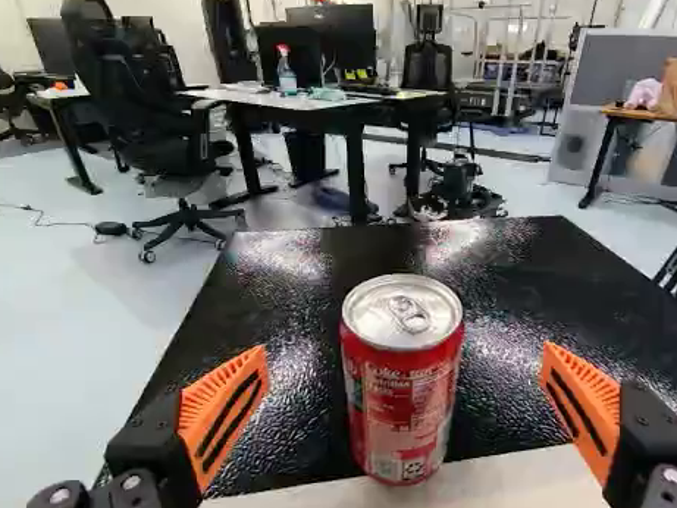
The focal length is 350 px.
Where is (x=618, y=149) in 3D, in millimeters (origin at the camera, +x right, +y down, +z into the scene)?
(2374, -912, 2648)

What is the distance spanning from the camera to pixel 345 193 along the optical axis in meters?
3.045

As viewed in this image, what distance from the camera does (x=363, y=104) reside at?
5.756ft

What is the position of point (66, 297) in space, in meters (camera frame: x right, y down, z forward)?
(-1.260, 0.213, 1.888)

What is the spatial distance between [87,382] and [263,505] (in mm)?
1494

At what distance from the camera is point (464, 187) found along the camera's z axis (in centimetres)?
223.3

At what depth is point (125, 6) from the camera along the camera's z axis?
5140 mm

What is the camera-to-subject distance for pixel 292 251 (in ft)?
1.409

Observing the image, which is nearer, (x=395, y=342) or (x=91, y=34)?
(x=395, y=342)

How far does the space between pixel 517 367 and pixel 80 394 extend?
153.5 cm

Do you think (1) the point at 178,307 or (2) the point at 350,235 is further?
(1) the point at 178,307

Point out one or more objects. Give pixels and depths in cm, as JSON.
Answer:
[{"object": "fridge", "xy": [290, 309], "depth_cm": 33.0}]

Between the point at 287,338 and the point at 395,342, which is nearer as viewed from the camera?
the point at 395,342

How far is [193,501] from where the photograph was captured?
12.6 cm

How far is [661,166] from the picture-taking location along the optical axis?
245.3 centimetres

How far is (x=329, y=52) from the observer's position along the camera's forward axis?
2036mm

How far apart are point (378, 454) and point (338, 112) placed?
1.723 metres

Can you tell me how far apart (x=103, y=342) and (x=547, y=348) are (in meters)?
1.766
